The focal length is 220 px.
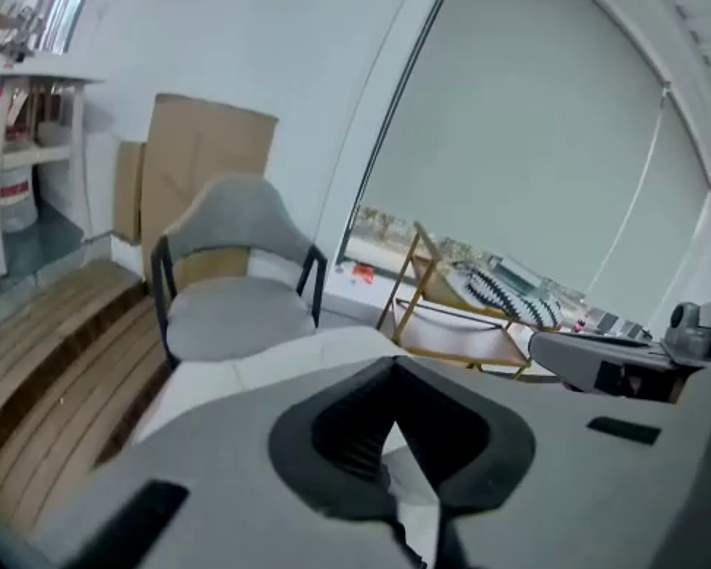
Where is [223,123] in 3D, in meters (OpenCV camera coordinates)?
(-0.536, -0.589, 0.665)

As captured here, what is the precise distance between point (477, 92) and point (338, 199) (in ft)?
2.648

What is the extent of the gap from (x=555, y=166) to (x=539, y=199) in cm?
20.8

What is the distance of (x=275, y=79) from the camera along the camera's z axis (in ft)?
1.924

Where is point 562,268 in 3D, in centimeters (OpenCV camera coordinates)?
(132.4, -5.9, 105.4)

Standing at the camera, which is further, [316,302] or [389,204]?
[389,204]

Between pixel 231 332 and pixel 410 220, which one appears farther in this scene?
pixel 410 220

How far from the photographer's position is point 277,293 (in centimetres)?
83.1

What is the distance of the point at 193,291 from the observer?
696 millimetres

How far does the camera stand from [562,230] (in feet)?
3.048

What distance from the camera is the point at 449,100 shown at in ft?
2.299

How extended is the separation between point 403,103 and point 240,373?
1.142 metres

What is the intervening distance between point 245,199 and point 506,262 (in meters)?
0.981

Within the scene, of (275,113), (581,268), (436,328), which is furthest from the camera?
(581,268)

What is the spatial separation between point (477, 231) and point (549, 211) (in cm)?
46.2

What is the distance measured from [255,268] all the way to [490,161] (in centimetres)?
123.6

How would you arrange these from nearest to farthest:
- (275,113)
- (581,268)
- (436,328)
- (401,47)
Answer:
(401,47)
(275,113)
(436,328)
(581,268)

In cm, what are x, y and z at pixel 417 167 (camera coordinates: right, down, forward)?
(27.4, -53.1, 88.1)

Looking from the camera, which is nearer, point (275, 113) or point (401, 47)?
point (401, 47)

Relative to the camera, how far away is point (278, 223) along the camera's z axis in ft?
2.736

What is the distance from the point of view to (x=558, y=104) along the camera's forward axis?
585 mm

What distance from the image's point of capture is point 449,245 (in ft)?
3.617

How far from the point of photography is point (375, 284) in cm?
116.0
